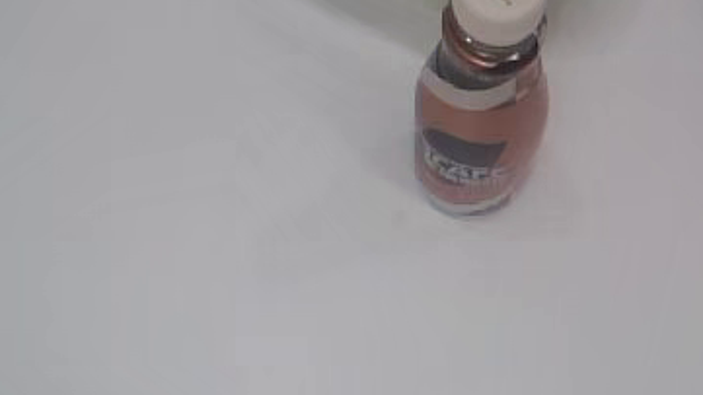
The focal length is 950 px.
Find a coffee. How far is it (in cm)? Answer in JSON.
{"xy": [481, 78], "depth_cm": 35.2}
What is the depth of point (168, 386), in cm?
44.3
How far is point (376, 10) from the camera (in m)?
0.493
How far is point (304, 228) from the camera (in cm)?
46.5
